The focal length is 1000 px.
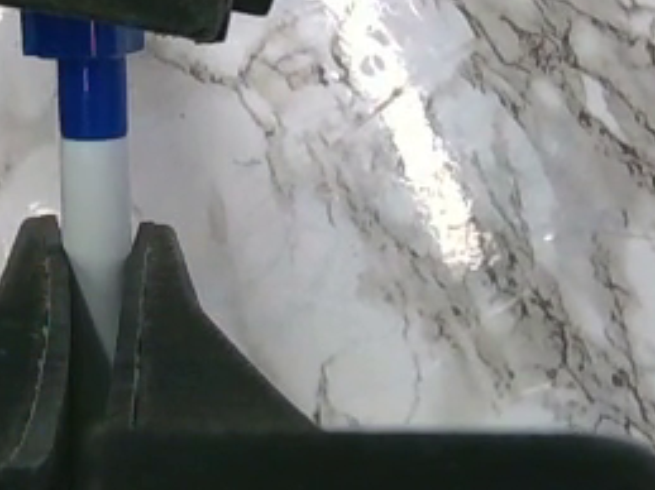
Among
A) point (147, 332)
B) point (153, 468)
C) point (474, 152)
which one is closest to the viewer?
point (153, 468)

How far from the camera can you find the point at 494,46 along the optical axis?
1.005 ft

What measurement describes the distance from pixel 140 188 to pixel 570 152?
12.8 cm

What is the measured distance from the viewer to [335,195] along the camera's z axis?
303 millimetres

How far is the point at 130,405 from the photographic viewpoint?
3.24 inches

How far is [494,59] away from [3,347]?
23.5 centimetres

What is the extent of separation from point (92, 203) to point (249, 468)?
0.09 metres

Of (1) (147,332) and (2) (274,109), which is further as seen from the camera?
(2) (274,109)

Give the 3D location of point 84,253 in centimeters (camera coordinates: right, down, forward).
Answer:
(-3.1, 0.1, 12.4)

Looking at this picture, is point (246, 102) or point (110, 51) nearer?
point (110, 51)

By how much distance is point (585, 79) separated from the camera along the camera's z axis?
0.30 metres

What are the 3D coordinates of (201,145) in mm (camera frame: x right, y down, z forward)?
(-40, -31, 309)

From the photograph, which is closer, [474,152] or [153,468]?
[153,468]

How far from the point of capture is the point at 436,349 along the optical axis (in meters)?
0.29

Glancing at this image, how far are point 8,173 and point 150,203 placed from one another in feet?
0.16

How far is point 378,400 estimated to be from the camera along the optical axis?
0.960 ft

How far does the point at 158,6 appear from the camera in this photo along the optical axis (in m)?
0.10

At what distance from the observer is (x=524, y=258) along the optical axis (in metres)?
0.30

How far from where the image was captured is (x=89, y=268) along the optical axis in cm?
12.1

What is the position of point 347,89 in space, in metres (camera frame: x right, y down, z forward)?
(0.006, -0.048, 0.308)

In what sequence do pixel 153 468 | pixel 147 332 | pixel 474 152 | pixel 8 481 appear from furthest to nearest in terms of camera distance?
pixel 474 152 > pixel 147 332 > pixel 8 481 > pixel 153 468

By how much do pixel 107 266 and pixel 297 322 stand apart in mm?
177
